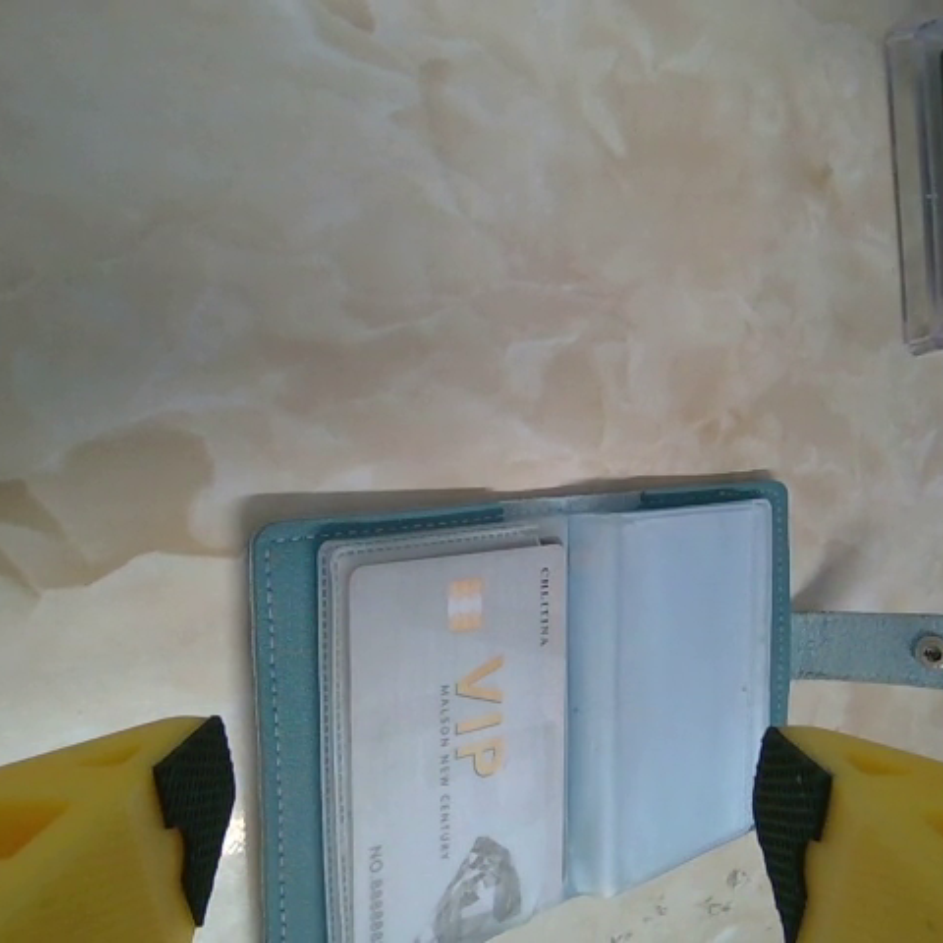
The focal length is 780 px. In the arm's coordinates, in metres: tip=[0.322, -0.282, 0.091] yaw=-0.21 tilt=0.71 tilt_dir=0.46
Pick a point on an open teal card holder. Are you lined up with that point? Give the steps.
Open teal card holder: at (287, 670)
Spot straight below the gripper: (300, 644)
Offset right in the image ≈ -0.002 m
Offset up in the image ≈ -0.006 m
Image right, in the arm's axes = (cos(yaw), sin(yaw)) = (cos(-0.21), sin(-0.21)) = (0.978, -0.208)
Image up, in the arm's axes = (-sin(yaw), cos(yaw)) = (0.208, 0.978)
Move = offset right × image right + offset up × image up = -0.002 × (0.978, -0.208) + (-0.006) × (0.208, 0.978) = (-0.003, -0.005) m
Target = tip + move = (0.322, -0.282) + (-0.003, -0.005) = (0.319, -0.287) m
Distance to move = √((-0.003)² + (-0.005)²) = 0.006 m
Lined up (within 0.02 m)? 0.006 < 0.02, so yes
